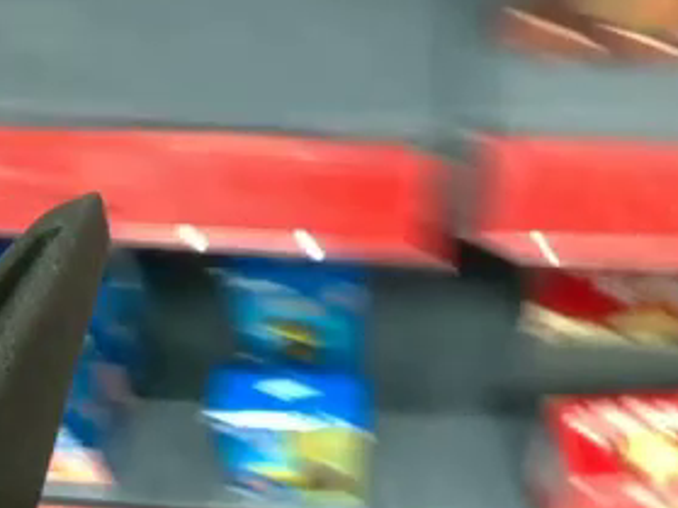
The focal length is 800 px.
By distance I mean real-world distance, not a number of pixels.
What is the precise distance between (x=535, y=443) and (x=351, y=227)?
325 millimetres

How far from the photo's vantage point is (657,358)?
0.619m

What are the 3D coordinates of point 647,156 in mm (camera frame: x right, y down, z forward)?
(101, -32, 256)

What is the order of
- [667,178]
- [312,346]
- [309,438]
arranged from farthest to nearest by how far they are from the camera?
[312,346]
[309,438]
[667,178]

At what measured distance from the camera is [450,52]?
0.940 ft

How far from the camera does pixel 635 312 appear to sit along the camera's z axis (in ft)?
1.982

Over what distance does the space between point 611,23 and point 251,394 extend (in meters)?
0.296

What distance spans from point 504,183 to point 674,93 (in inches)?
2.63

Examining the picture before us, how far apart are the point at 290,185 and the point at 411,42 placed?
0.238ft

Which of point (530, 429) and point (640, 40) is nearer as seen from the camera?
point (640, 40)

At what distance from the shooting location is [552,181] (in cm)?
26.2

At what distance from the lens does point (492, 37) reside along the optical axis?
289 millimetres

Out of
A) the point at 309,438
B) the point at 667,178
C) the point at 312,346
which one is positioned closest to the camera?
the point at 667,178

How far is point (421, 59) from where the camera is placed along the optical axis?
0.285 meters

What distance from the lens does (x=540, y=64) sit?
27.9 centimetres

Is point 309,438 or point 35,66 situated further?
point 309,438

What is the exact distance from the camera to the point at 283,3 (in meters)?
0.311

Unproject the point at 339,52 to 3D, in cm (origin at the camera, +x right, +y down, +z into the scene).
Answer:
(0.0, -7.4, 29.1)

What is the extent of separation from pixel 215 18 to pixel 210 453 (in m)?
0.364

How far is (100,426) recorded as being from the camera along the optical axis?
56.5cm

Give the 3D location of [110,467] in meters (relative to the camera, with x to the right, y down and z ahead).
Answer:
(-0.163, 0.153, 0.576)

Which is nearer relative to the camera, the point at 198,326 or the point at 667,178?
the point at 667,178

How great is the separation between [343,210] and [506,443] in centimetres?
36.9
